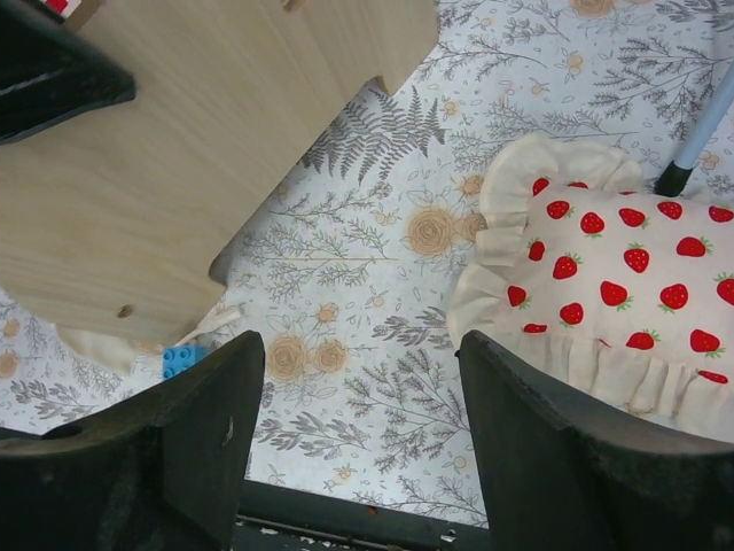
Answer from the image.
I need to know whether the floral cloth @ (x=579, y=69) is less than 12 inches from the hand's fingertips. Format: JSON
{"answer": false}

